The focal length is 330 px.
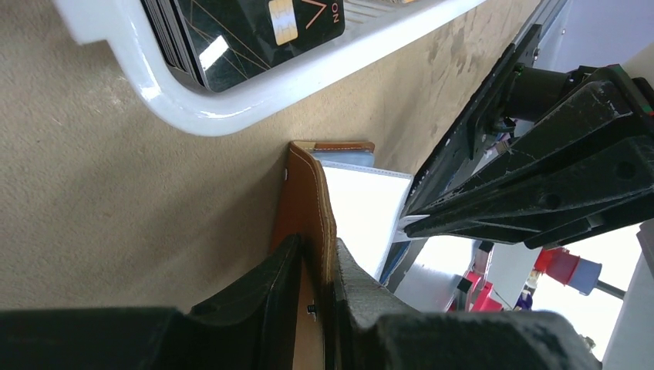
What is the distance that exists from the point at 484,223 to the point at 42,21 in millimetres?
207

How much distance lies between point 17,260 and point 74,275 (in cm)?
1.7

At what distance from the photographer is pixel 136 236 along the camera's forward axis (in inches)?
4.71

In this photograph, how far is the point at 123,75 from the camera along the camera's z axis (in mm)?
97

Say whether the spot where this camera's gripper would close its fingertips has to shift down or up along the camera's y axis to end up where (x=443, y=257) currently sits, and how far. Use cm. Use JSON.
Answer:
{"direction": "down", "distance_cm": 8.4}

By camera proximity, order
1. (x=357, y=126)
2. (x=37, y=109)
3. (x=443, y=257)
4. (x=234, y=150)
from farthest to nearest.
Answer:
(x=443, y=257) → (x=357, y=126) → (x=234, y=150) → (x=37, y=109)

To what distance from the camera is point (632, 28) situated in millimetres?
536

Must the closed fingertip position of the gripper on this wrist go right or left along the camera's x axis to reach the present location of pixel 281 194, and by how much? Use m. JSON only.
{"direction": "left", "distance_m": 0.018}

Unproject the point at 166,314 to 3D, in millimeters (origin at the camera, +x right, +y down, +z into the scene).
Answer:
(-17, 13, 33)

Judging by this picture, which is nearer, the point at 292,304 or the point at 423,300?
the point at 292,304

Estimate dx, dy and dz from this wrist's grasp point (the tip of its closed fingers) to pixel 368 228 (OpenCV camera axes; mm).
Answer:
(29, -1, 43)

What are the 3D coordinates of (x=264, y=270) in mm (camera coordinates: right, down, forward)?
(-20, 25, 100)

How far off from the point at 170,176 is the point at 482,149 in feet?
1.303

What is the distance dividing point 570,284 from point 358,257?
2727mm

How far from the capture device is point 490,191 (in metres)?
0.185

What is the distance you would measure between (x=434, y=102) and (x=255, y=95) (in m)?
0.230

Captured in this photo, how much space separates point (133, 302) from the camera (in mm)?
129

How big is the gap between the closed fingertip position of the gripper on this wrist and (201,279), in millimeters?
55

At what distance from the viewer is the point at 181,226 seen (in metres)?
0.133

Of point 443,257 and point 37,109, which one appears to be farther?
point 443,257

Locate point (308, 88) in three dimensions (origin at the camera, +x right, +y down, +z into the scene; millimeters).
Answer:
(-7, -30, 100)

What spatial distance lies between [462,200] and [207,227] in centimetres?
13.8

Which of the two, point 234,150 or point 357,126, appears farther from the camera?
point 357,126

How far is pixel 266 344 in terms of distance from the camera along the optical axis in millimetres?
64

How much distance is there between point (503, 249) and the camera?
97.85 inches

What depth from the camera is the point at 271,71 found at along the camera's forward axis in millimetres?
91

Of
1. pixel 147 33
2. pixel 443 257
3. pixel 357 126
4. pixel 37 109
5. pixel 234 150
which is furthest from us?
pixel 443 257
